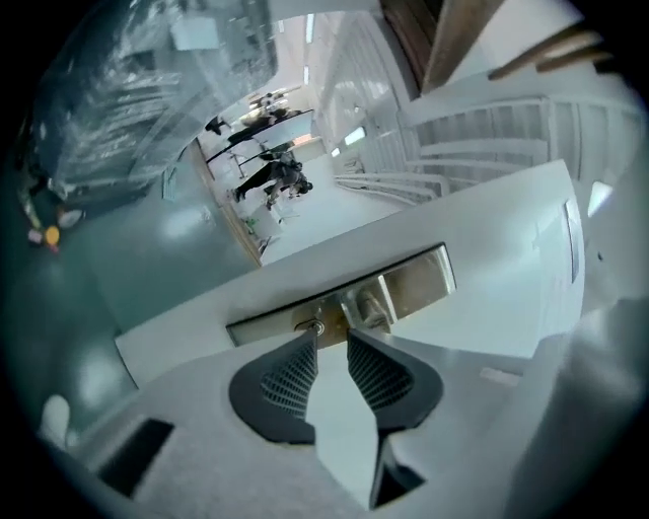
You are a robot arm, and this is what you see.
Q: Point to the lock plate.
A: 406,288
Q: the depth at the spot at pixel 320,269?
A: 151 millimetres
